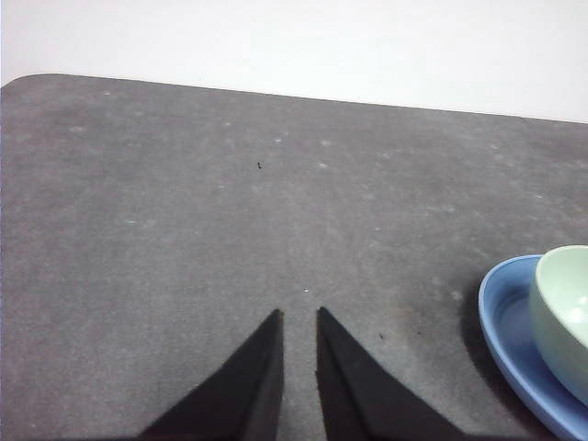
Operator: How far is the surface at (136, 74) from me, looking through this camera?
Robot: 26.1 in, roughly.
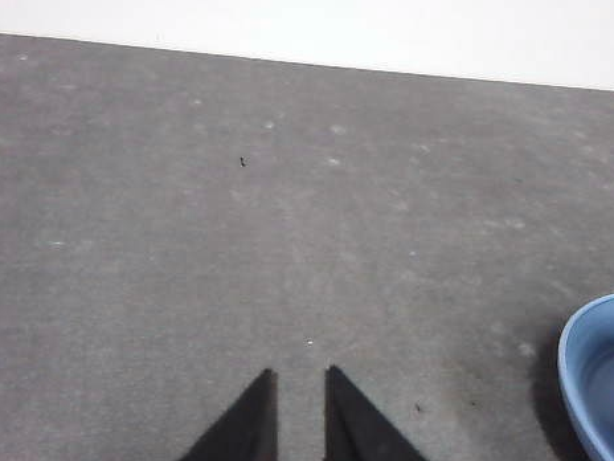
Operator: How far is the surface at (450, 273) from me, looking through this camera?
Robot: 15.0 in, roughly.
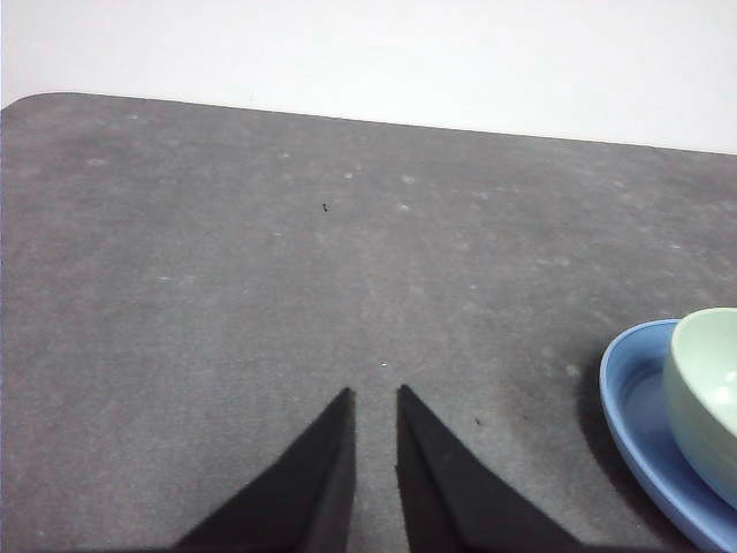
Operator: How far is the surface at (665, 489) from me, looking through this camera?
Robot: 9.0 in, roughly.
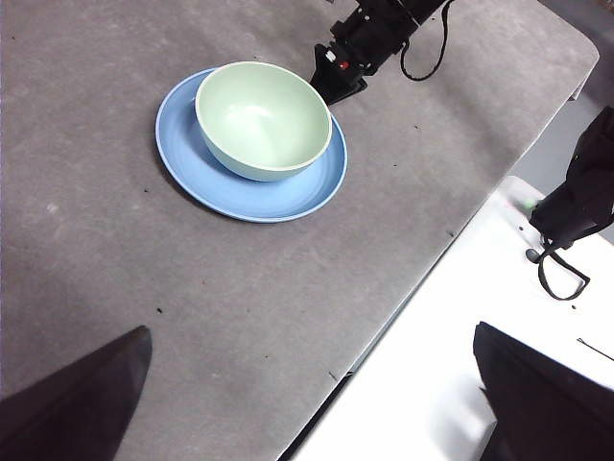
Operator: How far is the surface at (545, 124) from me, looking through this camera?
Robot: 25.7 in, roughly.
